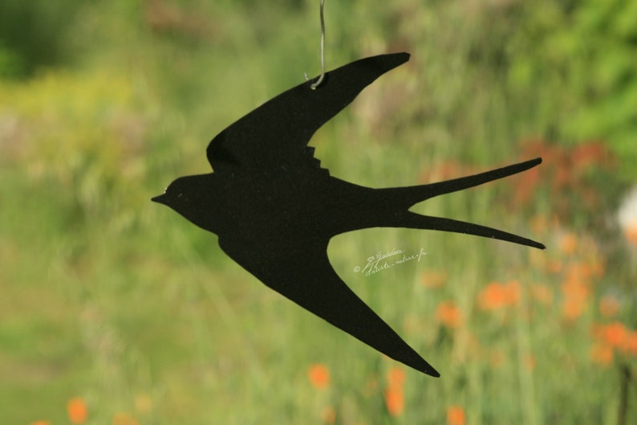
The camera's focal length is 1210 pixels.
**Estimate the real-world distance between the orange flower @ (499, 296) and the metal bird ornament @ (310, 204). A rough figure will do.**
84 centimeters

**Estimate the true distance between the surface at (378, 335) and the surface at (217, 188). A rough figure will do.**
13 centimeters

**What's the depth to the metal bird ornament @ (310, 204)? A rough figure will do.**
68 centimeters

